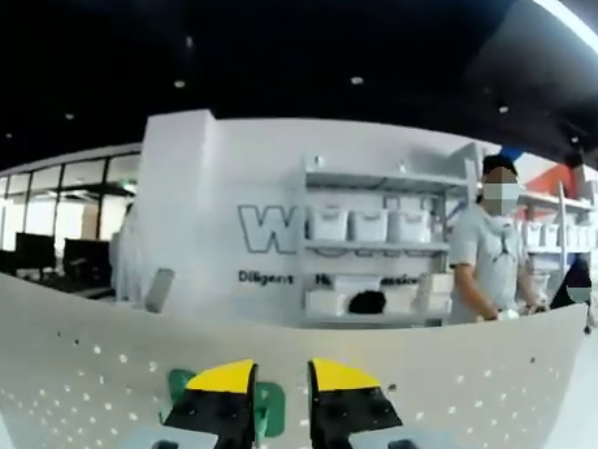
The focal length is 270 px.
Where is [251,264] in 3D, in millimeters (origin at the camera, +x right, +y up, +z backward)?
(-458, -391, -2627)

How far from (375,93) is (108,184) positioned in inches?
138.71

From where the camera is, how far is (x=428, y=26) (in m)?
1.522

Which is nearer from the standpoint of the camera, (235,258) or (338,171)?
(338,171)

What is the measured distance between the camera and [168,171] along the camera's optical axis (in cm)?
246.8

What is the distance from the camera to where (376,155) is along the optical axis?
271.1 centimetres

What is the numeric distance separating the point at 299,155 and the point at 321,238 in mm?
1072

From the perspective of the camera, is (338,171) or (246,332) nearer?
(246,332)

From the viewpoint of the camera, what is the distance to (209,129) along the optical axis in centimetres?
264.8

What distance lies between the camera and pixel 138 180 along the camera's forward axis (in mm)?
2443

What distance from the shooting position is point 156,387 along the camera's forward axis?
0.476 ft

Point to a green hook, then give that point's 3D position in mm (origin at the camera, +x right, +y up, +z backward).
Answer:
[269,406], at (-17, -112, -143)

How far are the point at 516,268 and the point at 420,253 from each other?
57.63 inches

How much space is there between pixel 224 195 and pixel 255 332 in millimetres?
2687

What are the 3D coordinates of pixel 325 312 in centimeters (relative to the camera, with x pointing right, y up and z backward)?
(21.4, -69.2, -208.1)

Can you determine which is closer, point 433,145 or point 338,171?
point 338,171

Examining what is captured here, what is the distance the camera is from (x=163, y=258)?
2361 millimetres

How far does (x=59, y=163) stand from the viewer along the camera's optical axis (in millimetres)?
3104
